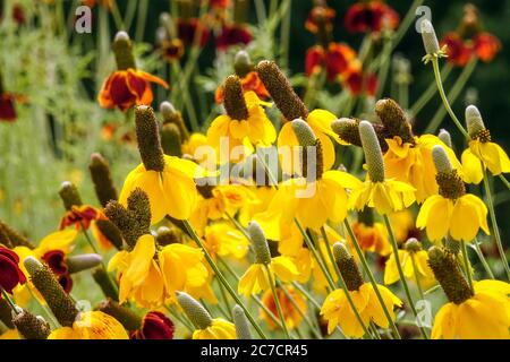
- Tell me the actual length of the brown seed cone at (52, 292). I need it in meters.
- 0.029m
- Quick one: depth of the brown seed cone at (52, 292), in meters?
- 0.548m
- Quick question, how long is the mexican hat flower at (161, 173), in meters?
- 0.045m
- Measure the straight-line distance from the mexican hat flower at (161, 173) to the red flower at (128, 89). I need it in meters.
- 0.168m
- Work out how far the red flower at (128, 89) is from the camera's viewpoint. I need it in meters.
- 0.734m
